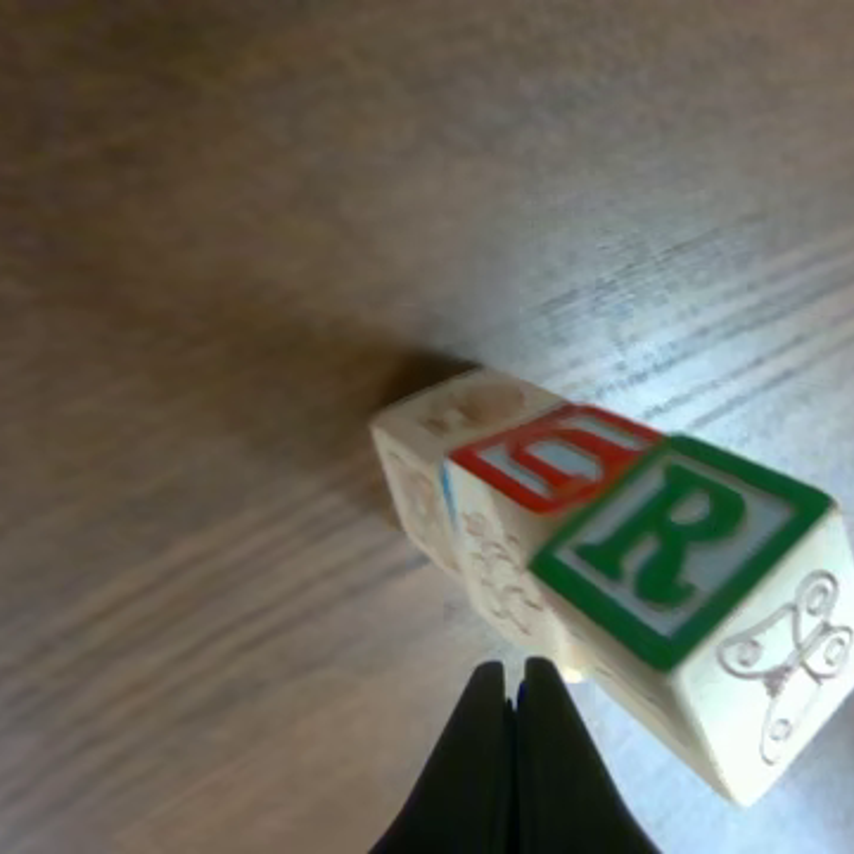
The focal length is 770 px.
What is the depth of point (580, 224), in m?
0.168
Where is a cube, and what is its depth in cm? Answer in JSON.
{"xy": [700, 584], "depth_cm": 9.0}
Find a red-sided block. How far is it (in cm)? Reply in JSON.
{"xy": [549, 461], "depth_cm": 12.1}
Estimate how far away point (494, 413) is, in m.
0.141
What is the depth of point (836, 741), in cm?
29.7
